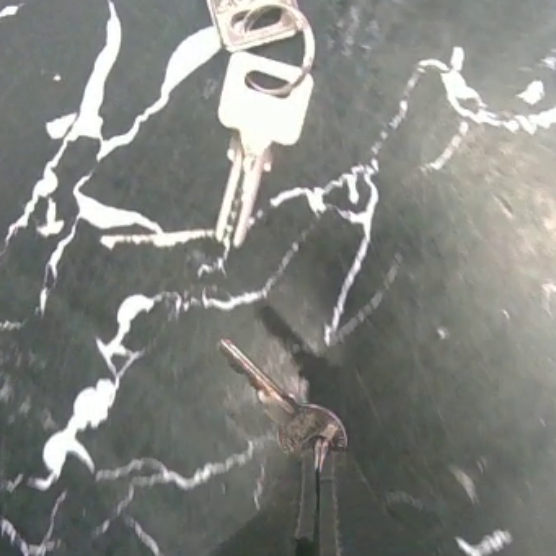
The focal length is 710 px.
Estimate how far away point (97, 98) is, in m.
0.160
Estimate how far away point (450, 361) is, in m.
0.162
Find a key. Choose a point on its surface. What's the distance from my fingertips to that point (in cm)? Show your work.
Where the fingertips would meet: at (293, 461), depth: about 14.9 cm
Key: at (264, 118), depth: about 15.6 cm
Forward = object depth - fingertip depth = 15.6 - 14.9 = 0.7 cm
Right of the fingertips: about -0.7 cm
Down from the fingertips: about -7.5 cm
Distance = sqrt(forward^2 + right^2 + down^2) = sqrt(0.7^2 + (-0.7)^2 + (-7.5)^2) = 7.6 cm
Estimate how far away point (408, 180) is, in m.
0.156
